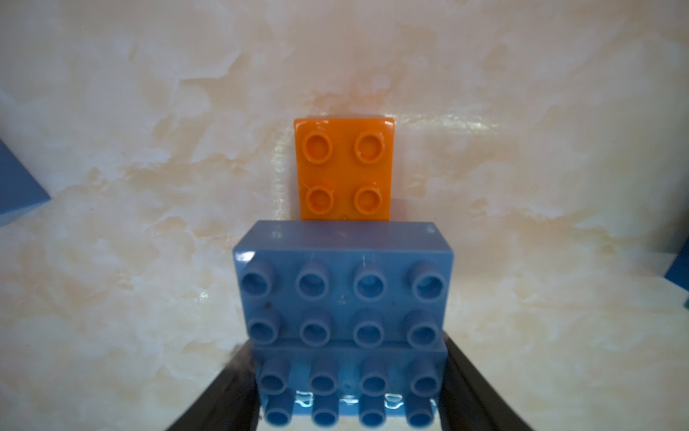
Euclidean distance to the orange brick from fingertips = 7 cm.
